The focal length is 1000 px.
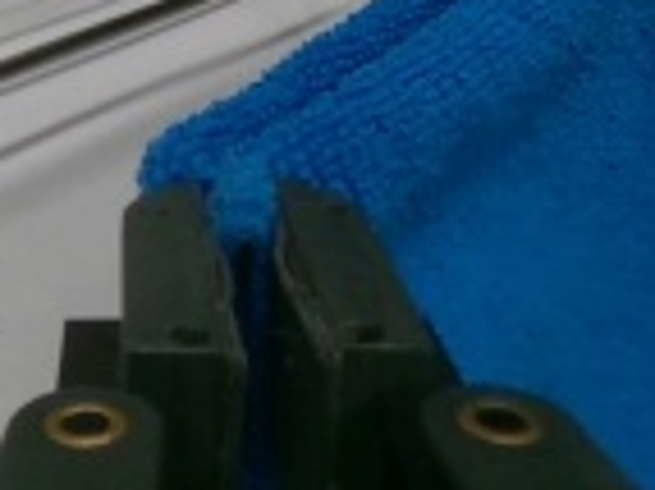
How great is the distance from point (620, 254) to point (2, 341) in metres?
0.124

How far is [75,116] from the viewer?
0.858ft

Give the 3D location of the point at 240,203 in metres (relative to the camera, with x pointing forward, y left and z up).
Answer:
(0.103, 0.009, 0.004)

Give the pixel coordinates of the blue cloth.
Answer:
(584, 190)

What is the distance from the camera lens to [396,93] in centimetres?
13.0

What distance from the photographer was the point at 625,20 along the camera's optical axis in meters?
0.168

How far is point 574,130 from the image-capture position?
16.4 centimetres

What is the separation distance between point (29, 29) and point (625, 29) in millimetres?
175

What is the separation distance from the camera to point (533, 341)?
0.536 ft

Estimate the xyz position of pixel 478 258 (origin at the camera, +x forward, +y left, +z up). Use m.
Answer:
(0.150, -0.021, -0.002)

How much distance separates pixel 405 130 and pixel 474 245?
26 millimetres

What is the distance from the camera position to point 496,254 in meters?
0.155

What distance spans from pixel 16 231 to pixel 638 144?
0.447ft

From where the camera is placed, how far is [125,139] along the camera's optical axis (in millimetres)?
261

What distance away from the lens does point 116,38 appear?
0.945ft
